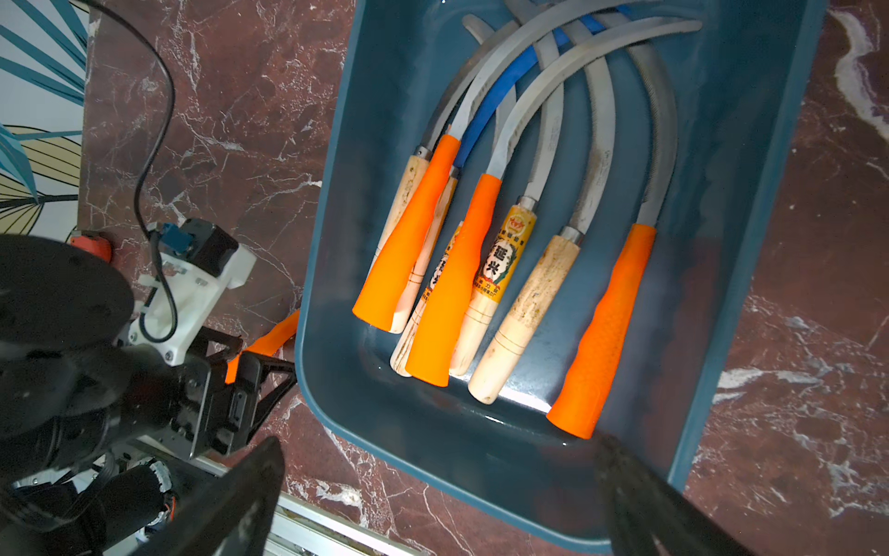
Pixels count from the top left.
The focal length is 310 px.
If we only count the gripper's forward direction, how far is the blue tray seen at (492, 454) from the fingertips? roughly 8.6 centimeters
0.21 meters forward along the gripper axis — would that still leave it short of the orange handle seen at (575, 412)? no
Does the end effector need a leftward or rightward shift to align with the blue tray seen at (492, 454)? right
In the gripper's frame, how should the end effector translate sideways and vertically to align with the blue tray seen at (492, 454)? 3.9 centimeters to the right; 12.2 centimeters down
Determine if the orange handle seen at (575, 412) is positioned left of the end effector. no
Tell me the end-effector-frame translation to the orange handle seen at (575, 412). 9.7 centimeters to the right; 9.1 centimeters down; 9.4 centimeters forward
